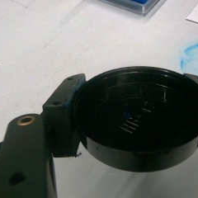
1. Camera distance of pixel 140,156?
6.1cm
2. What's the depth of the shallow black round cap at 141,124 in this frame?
9.2cm
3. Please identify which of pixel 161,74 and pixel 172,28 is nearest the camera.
pixel 161,74
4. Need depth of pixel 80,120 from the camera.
9.0cm
